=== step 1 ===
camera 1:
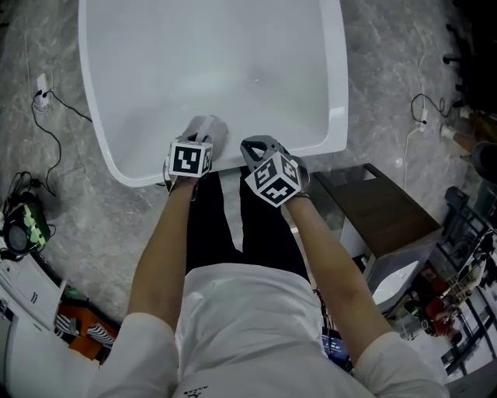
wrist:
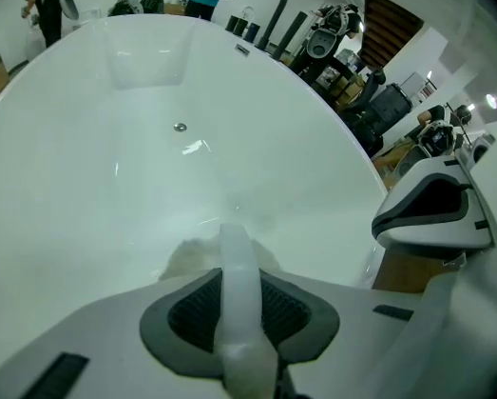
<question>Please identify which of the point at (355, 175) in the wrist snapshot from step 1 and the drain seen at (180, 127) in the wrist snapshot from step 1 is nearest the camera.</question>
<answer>point at (355, 175) in the wrist snapshot from step 1</answer>
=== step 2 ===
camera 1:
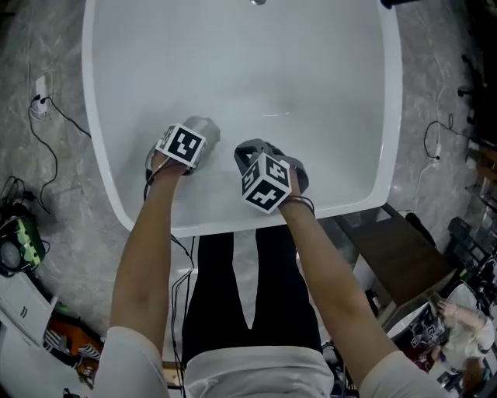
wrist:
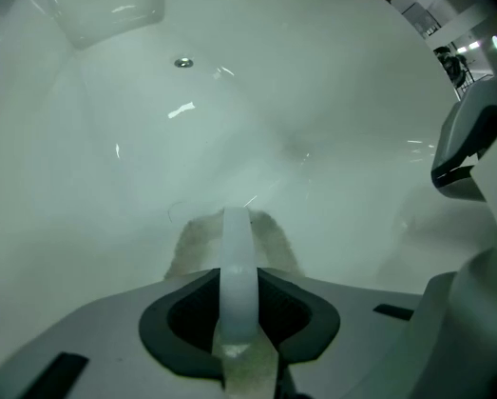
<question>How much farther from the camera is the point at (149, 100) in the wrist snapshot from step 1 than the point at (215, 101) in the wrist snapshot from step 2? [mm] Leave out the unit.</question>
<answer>255</answer>
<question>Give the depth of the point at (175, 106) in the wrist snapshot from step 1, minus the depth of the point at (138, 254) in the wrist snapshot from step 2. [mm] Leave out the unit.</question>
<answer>443</answer>
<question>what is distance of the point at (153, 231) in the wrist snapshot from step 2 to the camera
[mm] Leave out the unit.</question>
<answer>247</answer>
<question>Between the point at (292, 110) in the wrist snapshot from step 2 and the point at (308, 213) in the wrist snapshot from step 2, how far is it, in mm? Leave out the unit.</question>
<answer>296</answer>
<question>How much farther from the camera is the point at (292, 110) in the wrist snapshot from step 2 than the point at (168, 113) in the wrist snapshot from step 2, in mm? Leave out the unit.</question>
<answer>70</answer>
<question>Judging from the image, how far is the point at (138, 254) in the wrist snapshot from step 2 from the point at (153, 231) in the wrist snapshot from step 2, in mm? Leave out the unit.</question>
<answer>56</answer>
